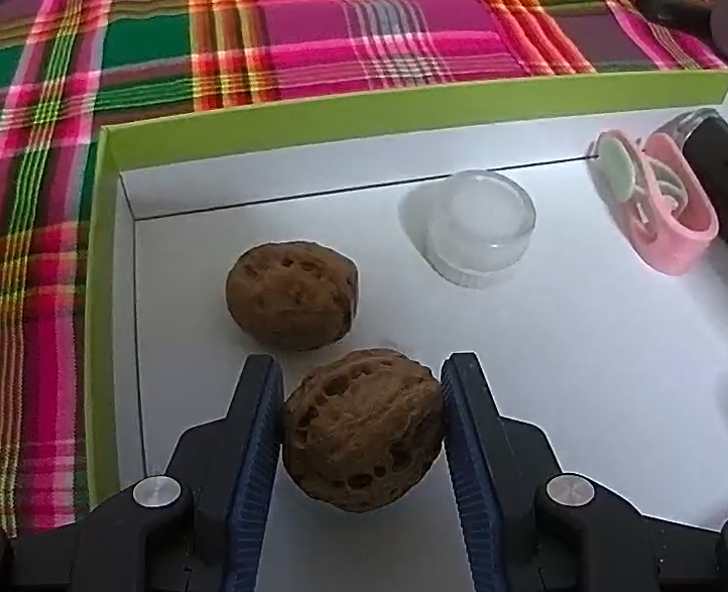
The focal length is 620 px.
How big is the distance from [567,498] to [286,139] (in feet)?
0.373

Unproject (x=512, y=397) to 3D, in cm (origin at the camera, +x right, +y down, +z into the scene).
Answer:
(3.6, 2.5, 14.6)

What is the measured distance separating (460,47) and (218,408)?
6.69 inches

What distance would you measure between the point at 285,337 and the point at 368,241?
0.144ft

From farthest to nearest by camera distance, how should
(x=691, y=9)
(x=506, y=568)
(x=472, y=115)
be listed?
(x=691, y=9) → (x=472, y=115) → (x=506, y=568)

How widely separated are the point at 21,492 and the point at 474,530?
0.332 ft

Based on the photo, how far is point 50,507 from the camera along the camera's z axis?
0.122 metres

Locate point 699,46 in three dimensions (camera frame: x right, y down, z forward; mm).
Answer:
(162, -114, 249)

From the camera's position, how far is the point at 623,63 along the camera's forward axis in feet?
0.773

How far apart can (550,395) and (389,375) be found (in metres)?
0.055

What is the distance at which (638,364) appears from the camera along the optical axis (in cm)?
15.2

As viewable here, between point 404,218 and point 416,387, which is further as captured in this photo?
point 404,218

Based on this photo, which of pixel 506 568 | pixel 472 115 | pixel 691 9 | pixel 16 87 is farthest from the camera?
pixel 691 9

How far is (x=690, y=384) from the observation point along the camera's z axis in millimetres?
149

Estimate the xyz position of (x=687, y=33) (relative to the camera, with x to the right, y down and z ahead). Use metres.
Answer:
(0.160, -0.123, 0.255)

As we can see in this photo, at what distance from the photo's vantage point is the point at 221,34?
22.5 cm

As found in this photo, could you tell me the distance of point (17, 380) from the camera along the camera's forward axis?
0.139m

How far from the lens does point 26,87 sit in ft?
0.669

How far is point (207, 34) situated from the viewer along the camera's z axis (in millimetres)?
225

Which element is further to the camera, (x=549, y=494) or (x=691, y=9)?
(x=691, y=9)

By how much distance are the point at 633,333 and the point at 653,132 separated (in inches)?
2.97

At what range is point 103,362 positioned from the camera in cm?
11.5

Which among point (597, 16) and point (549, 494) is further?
point (597, 16)
